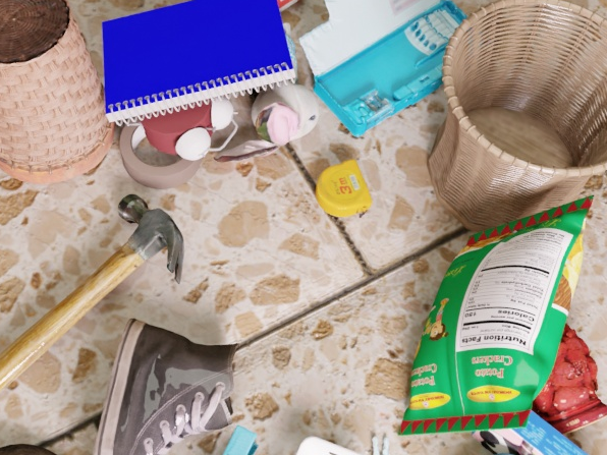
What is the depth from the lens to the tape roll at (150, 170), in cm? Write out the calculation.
Edges: (120, 133), (194, 175)
Real span across the view ~ 9.9 cm
Span in the image = sqrt((194 - 120)**2 + (175 - 133)**2) = 85 px
Focal length ~ 930 px
Depth = focal length * real span / span in the image = 930 * 9.9 / 85 = 108.3 cm
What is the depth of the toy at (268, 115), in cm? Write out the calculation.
Edges: (215, 157), (318, 101)
Real span across the view ~ 14.1 cm
Span in the image = sqrt((318 - 215)**2 + (157 - 101)**2) = 117 px
Depth = focal length * real span / span in the image = 930 * 14.1 / 117 = 112.1 cm
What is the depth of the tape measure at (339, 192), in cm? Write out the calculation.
Edges: (332, 165), (349, 216)
Real span across the view ~ 6.2 cm
Span in the image = sqrt((349 - 332)**2 + (216 - 165)**2) = 54 px
Depth = focal length * real span / span in the image = 930 * 6.2 / 54 = 106.8 cm
